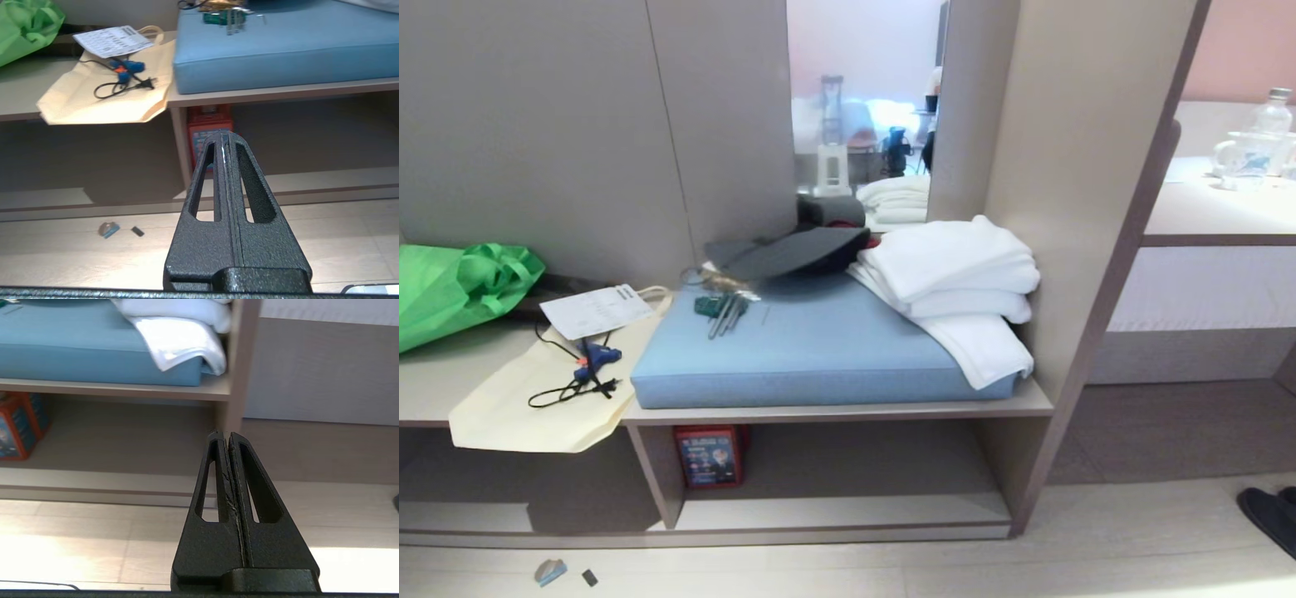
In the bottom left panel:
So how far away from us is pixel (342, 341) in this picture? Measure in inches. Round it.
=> 41 inches from the camera.
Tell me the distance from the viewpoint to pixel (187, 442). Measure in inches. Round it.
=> 40 inches from the camera.
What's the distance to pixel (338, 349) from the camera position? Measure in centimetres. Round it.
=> Pixel (338, 349) sits about 105 centimetres away.
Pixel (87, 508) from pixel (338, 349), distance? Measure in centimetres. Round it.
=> 110 centimetres
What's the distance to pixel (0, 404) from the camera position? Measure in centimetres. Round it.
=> Pixel (0, 404) sits about 82 centimetres away.
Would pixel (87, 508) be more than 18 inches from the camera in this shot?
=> Yes.
